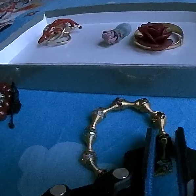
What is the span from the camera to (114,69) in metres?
0.15

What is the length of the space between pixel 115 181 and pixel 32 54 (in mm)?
240

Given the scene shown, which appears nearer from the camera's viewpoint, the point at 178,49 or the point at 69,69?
the point at 69,69

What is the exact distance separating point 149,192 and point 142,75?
9.6 centimetres

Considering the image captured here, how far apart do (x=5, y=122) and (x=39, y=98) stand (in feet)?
0.14

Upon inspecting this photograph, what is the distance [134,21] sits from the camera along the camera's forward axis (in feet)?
0.94

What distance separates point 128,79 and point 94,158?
6.6 cm

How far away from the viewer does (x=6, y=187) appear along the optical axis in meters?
0.13

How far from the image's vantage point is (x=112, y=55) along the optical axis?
0.22 metres

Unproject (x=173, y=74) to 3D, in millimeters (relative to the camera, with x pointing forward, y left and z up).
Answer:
(140, -55, 17)

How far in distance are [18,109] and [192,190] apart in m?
0.17

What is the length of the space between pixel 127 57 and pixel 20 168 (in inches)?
5.97

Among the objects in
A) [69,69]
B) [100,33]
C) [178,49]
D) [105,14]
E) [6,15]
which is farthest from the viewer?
[6,15]

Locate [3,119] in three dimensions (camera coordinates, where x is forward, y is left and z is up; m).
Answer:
(0.183, 0.095, -0.021)

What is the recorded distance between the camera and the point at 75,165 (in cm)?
13.0

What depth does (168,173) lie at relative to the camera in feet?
0.36

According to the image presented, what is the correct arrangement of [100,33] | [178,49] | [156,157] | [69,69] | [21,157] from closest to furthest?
[156,157], [21,157], [69,69], [178,49], [100,33]

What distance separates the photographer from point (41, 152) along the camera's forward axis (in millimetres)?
145

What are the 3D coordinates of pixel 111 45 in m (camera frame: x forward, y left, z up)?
(0.241, -0.015, 0.063)

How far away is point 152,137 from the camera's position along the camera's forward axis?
0.339 feet

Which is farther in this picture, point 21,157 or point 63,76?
point 63,76

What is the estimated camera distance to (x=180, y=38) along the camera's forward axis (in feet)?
0.68

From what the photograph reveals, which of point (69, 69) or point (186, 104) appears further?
point (69, 69)
